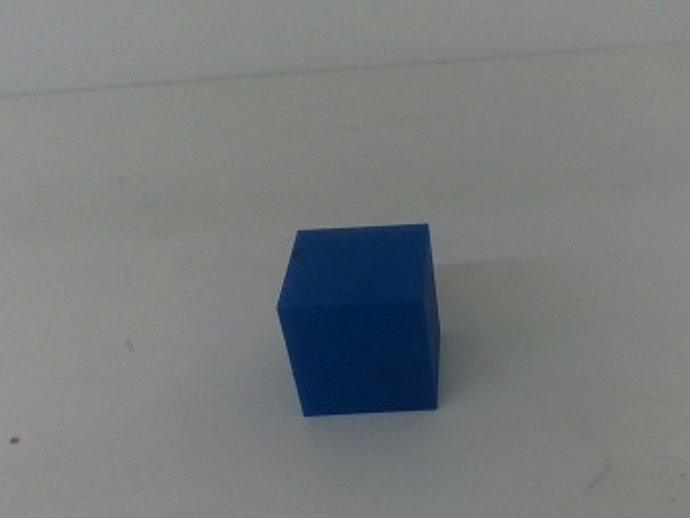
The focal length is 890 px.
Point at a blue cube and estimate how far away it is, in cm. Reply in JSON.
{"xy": [357, 316], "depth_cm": 30.3}
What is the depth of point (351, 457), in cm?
31.8
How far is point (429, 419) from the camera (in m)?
0.330
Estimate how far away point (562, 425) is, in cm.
32.3
